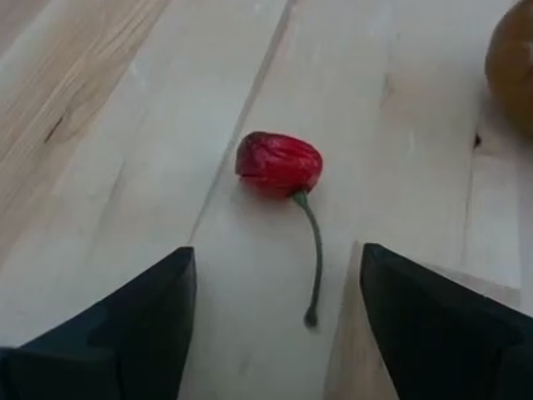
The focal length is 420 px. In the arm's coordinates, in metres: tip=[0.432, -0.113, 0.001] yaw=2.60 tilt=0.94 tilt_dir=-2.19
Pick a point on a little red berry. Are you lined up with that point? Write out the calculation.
Little red berry: at (280, 162)
Going straight down, the gripper lands at: (272, 272)
Offset right in the image ~ 0.000 m
Offset up in the image ~ 0.023 m
Image right, in the arm's axes = (cos(yaw), sin(yaw)) = (cos(2.60), sin(2.60)) = (-0.857, 0.516)
Image up, in the arm's axes = (-sin(yaw), cos(yaw)) = (-0.516, -0.857)
Move = offset right * image right + offset up * image up = 0.000 * (-0.857, 0.516) + 0.023 * (-0.516, -0.857) = (-0.012, -0.020) m
New position = tip + move = (0.432, -0.113) + (-0.012, -0.020) = (0.420, -0.133) m
Distance to move = sqrt((-0.012)**2 + (-0.020)**2) = 0.023 m
Lined up (within 0.02 m)? 0.023 >= 0.02, so no
